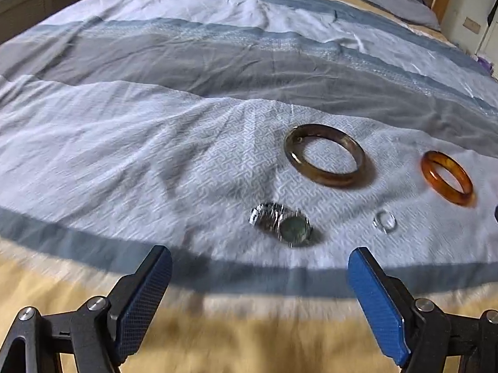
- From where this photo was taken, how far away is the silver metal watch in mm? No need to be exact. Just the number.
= 182
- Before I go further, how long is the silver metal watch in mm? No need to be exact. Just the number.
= 42
